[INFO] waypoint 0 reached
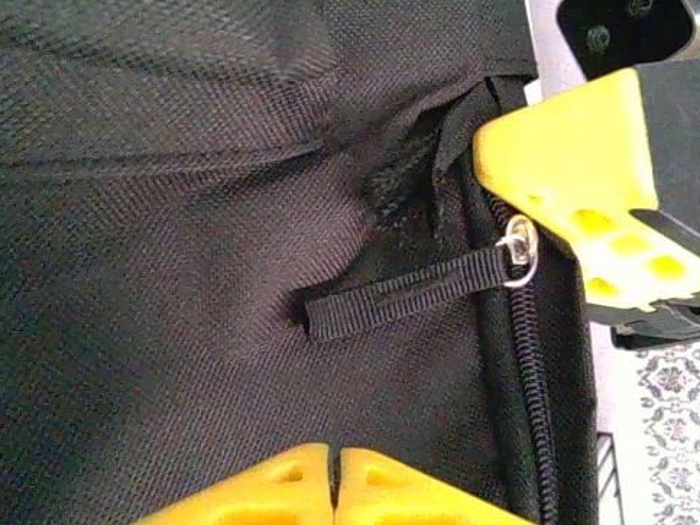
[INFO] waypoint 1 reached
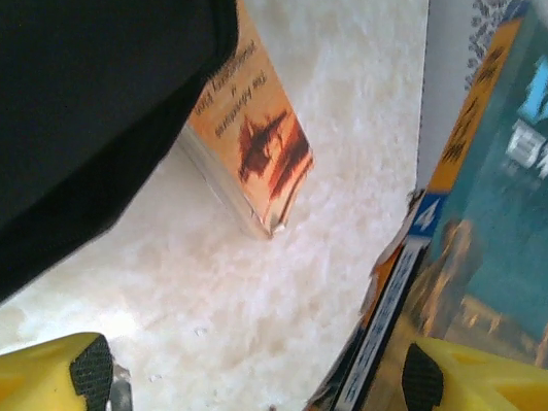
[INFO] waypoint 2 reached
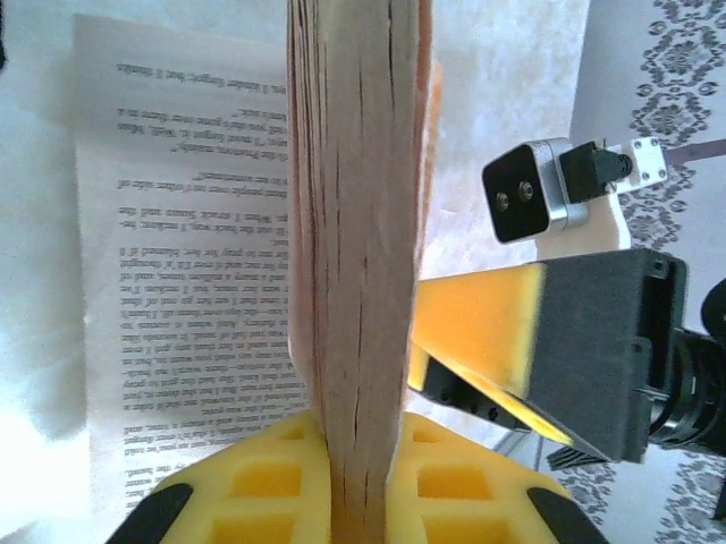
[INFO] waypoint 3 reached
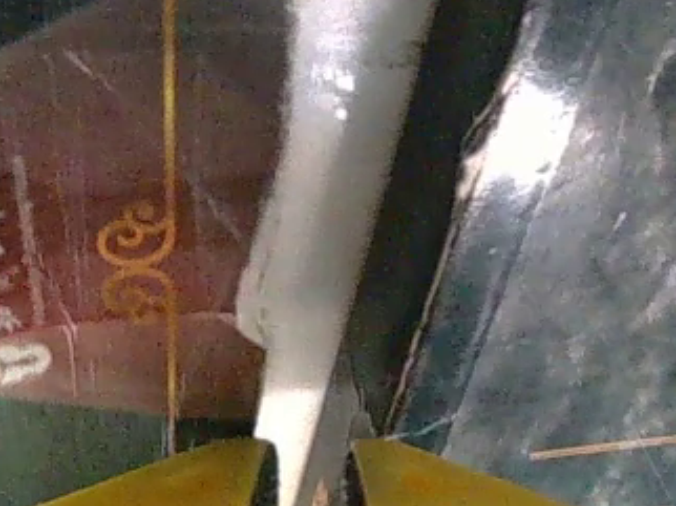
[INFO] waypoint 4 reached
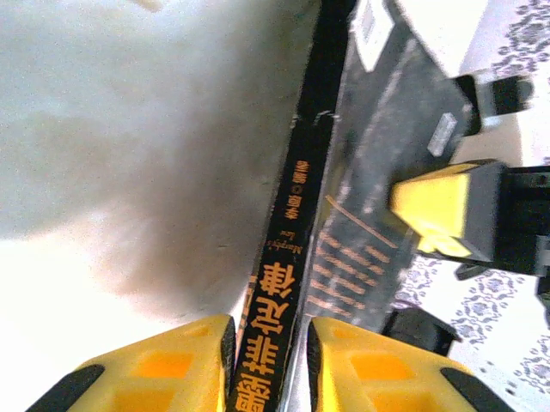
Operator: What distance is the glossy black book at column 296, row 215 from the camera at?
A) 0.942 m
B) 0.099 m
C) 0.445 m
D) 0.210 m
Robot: B)
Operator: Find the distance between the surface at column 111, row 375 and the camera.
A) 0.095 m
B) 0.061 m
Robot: B)
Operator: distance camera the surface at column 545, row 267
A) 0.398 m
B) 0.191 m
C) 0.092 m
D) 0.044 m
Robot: B)
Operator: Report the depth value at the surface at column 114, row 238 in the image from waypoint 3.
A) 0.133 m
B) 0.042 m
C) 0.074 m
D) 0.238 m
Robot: C)
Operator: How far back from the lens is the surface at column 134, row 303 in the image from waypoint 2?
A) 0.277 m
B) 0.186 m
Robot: B)
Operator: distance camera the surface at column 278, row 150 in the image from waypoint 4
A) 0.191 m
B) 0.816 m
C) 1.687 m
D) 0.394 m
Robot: A)
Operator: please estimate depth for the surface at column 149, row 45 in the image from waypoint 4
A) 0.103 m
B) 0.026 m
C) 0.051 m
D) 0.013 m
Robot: A)
